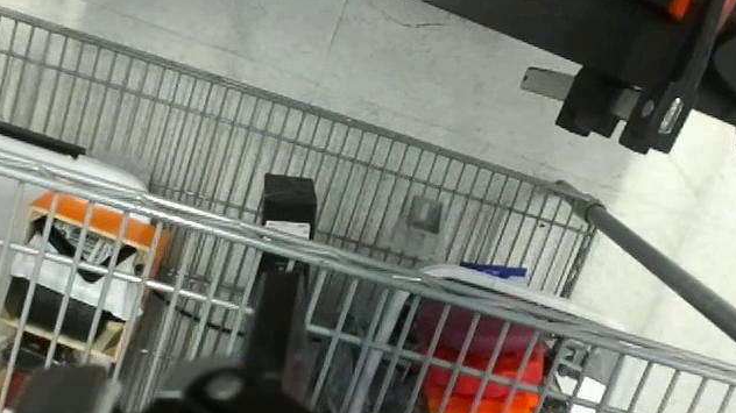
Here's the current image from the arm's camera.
Tell which is farther away: the spot at (119, 14) or the spot at (599, 328).
The spot at (119, 14) is deeper.
Tell me the distance from the viewpoint to the spot at (26, 146).
I'd say 88.9 centimetres.
From where the camera stands, is the spot at (254, 140) or the spot at (219, 399) closer?
Pretty sure it's the spot at (219, 399).
Guess how far the spot at (76, 69) is from the lens.
112.2 centimetres, roughly.
How far into the scene is the spot at (266, 54), counting from the camera?
Maybe 118.4 centimetres.
